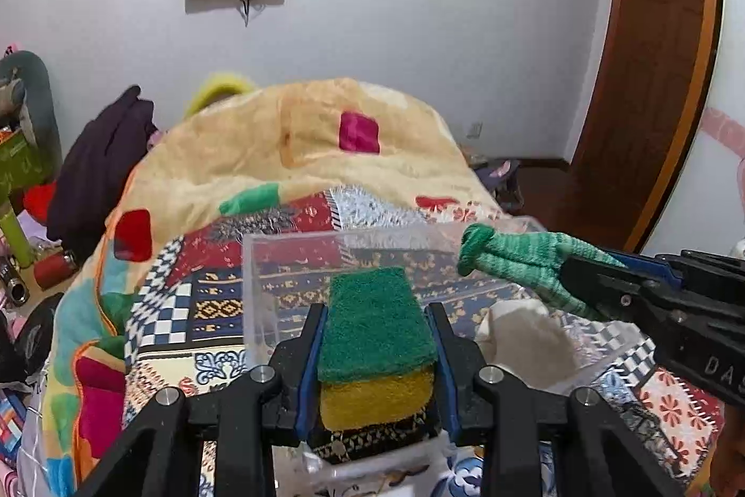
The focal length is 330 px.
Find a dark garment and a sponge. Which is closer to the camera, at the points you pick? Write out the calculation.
Dark garment: pixel (102, 157), depth ≈ 48.4 cm
Sponge: pixel (376, 327), depth ≈ 10.2 cm
Depths: 10.2 < 48.4
Answer: sponge
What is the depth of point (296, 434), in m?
0.064
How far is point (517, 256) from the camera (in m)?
0.145
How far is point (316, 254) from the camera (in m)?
0.234
